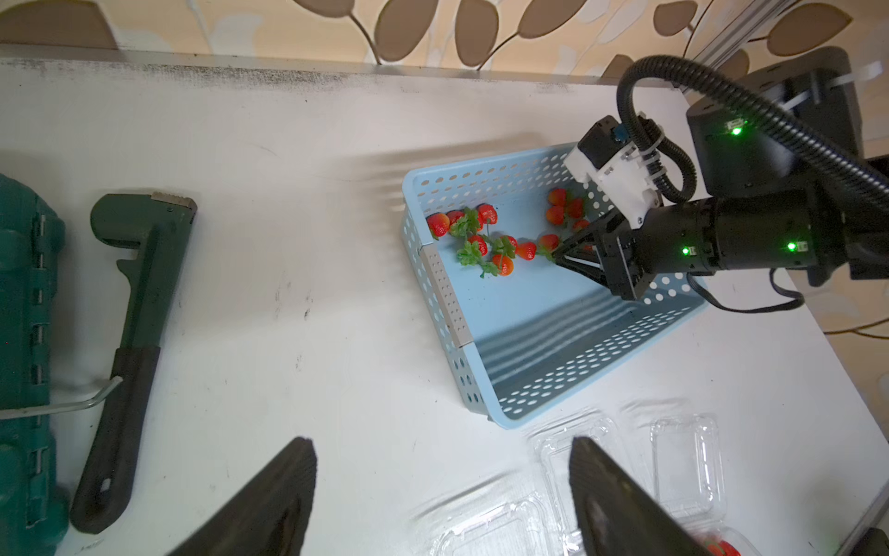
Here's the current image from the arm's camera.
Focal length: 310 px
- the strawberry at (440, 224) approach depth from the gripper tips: 260 millimeters
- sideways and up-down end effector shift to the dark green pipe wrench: left 237 millimeters and up 11 millimeters
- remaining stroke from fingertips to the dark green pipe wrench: 176 millimeters
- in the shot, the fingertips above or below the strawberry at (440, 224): below
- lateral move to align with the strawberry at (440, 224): left 3 millimeters
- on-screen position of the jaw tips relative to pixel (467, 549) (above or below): above
